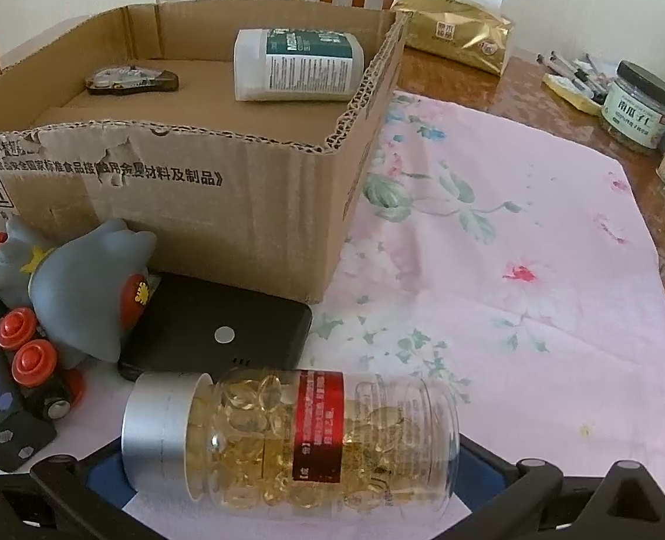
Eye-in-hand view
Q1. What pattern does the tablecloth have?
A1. It has a floral pattern with pink flowers and green leaves.

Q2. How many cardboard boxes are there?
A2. There is one cardboard box.

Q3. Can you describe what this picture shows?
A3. A gripper is around a clear bottle of golden capsules on a cloth-covered table, with an open cardboard box, a black phone-like object and a grey toy figure nearby.

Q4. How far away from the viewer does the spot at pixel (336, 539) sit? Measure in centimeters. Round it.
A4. 12 centimeters

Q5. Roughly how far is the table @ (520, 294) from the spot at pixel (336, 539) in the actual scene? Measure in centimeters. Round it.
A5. 14 centimeters

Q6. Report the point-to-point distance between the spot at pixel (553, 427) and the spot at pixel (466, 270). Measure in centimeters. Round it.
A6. 9 centimeters

